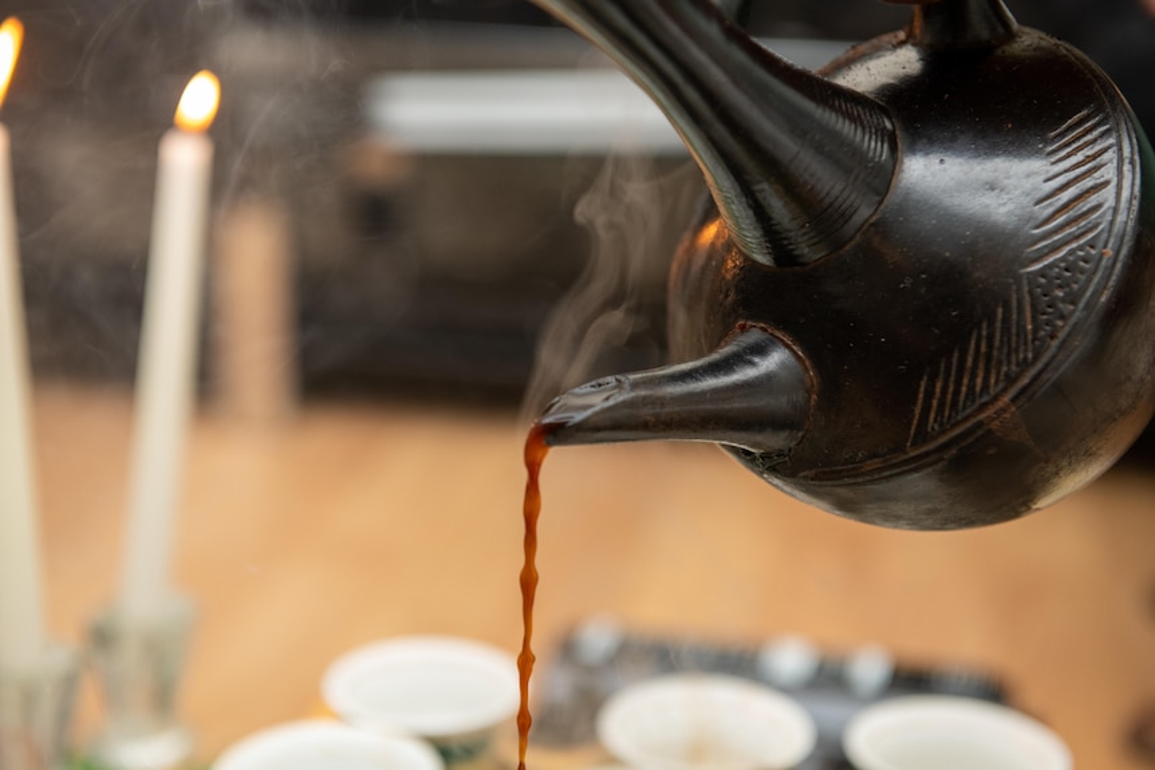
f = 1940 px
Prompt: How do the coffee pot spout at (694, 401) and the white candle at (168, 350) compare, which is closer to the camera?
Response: The coffee pot spout

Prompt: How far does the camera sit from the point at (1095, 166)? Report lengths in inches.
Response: 18.7 inches

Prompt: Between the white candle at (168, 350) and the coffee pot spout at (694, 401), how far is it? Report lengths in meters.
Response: 0.305 meters

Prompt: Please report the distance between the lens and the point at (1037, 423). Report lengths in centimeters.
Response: 47.3 centimeters

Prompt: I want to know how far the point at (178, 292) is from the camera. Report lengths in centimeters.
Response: 70.0 centimeters

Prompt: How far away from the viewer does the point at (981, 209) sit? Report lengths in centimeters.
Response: 46.9 centimeters

